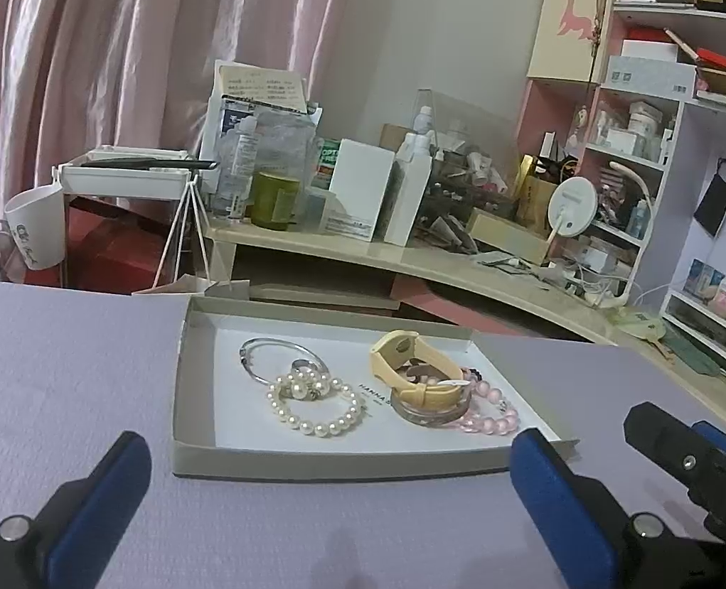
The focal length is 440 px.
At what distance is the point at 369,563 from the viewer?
192 mm

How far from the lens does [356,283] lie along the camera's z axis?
2.861ft

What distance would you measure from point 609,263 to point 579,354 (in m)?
0.613

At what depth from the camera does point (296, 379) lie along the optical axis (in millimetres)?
317

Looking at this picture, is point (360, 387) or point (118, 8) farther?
point (118, 8)

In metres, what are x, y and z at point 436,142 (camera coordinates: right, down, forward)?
(0.186, -0.381, 1.039)

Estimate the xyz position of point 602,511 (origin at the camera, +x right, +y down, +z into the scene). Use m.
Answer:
(0.049, 0.043, 0.071)

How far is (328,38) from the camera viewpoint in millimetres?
889

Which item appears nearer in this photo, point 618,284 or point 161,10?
point 161,10

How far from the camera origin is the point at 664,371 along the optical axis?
662 millimetres

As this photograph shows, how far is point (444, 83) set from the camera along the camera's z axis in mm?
1138

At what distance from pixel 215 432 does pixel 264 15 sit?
1009 millimetres

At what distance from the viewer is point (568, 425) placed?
1.225ft

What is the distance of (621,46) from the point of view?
96.2 centimetres

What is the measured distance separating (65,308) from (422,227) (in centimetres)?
84.3

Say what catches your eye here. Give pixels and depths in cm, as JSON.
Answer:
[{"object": "tray", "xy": [192, 392], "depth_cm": 27.8}]

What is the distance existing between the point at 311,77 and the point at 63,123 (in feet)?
1.923

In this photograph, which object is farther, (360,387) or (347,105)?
(347,105)
